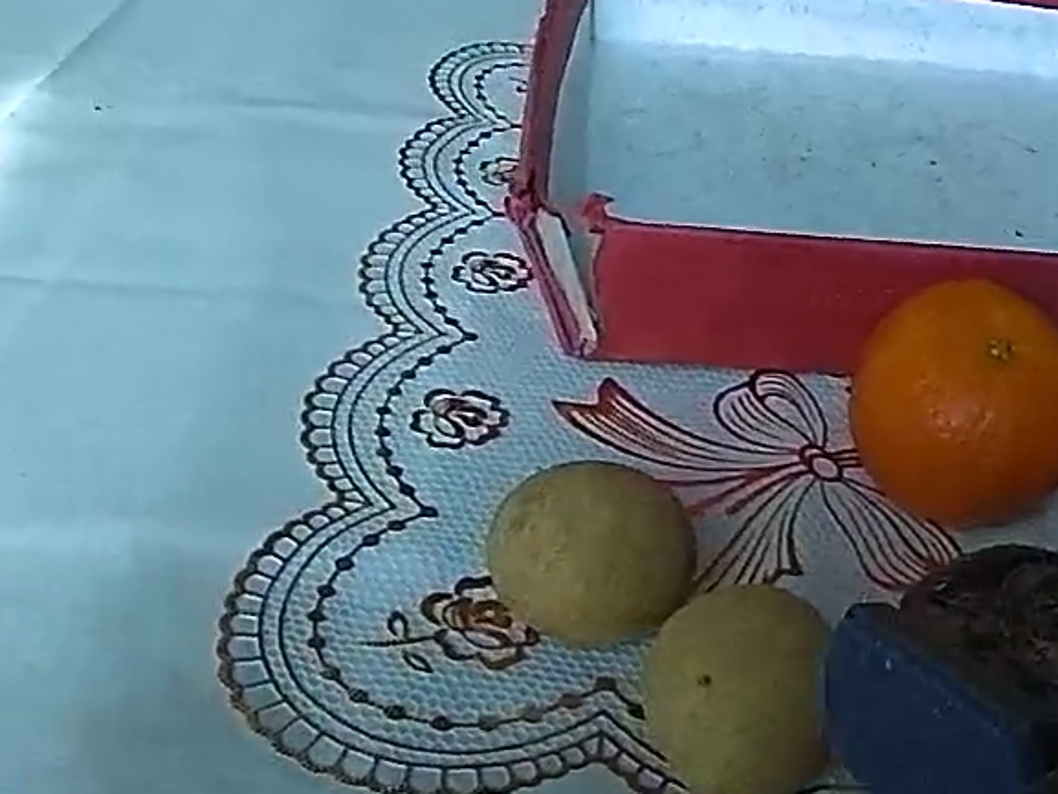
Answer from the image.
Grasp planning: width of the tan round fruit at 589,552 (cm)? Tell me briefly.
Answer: Around 3 cm, I'd say.
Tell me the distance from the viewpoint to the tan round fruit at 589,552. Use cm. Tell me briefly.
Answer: That's 19 cm.
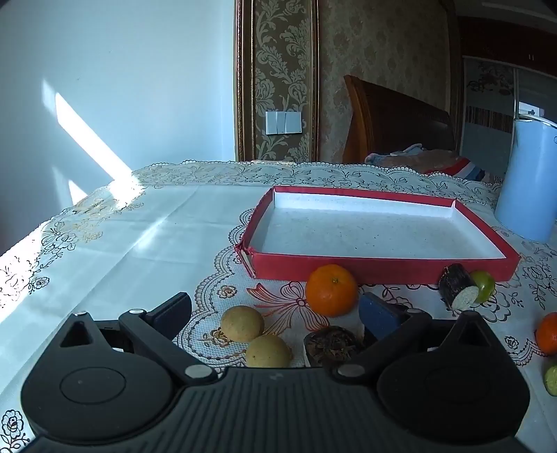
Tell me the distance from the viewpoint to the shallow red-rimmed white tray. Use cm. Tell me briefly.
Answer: That's 32 cm.
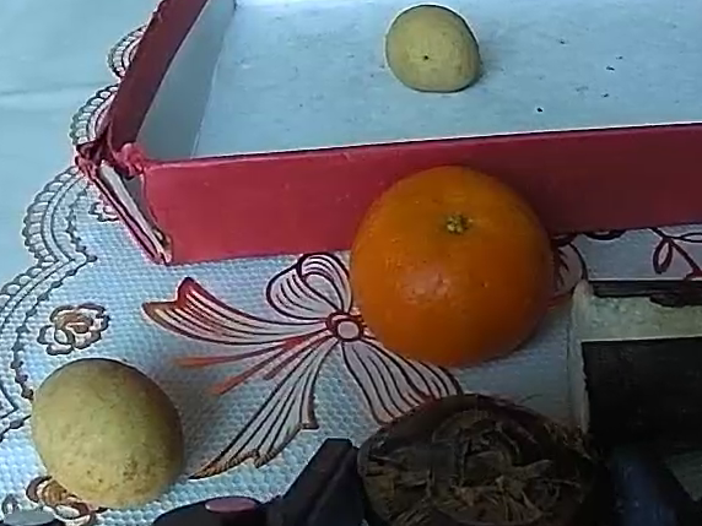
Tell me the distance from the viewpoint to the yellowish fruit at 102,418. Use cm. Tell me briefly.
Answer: That's 16 cm.
